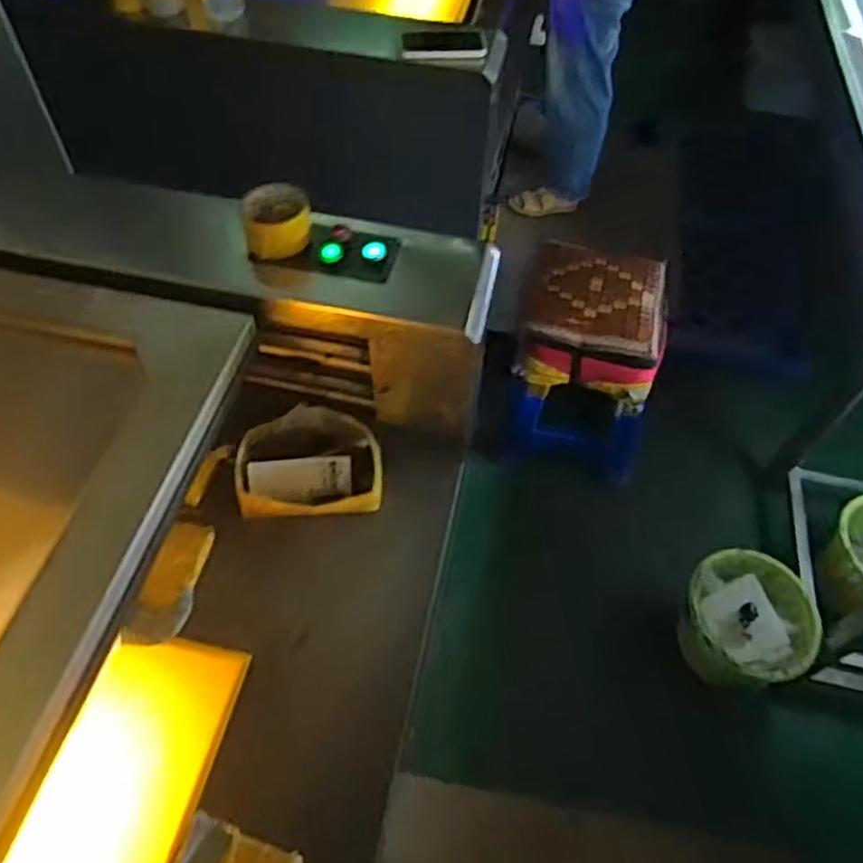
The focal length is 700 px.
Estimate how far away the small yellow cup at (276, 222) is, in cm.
90.9
